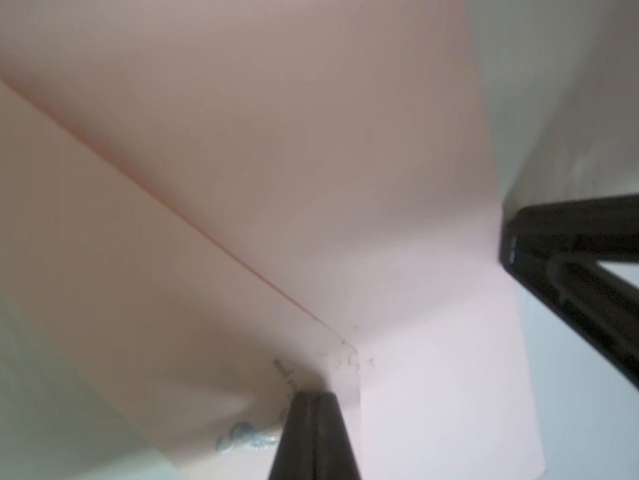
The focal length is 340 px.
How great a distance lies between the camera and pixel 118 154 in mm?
64

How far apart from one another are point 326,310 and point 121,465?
69 mm

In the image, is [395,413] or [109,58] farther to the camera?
[395,413]

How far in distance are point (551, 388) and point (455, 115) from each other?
0.372ft

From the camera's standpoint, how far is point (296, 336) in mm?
96

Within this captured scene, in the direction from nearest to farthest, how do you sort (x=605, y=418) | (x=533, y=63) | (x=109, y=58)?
(x=109, y=58)
(x=533, y=63)
(x=605, y=418)

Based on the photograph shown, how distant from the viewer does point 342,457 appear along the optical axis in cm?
7.3

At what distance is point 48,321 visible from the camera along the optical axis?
0.244 feet

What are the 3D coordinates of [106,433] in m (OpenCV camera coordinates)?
(-0.056, 0.047, 0.090)

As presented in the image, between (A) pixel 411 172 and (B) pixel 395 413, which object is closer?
(A) pixel 411 172

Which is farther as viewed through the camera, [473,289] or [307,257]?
[473,289]

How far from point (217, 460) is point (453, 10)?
0.128 metres

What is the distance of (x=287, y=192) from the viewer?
7.7 centimetres

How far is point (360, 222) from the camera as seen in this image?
86mm

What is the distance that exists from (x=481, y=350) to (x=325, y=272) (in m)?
0.065

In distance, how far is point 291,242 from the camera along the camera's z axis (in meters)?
0.082

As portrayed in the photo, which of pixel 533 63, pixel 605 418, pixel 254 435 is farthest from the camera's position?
pixel 605 418

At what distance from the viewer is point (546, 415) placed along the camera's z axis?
141 mm

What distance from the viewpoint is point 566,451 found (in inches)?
6.16

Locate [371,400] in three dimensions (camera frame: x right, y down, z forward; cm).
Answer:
(1.7, 4.8, 11.2)

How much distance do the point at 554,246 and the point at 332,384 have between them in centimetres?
7.2

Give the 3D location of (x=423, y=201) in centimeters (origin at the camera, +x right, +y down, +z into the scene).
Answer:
(2.7, -1.0, 8.8)

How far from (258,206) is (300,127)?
19mm
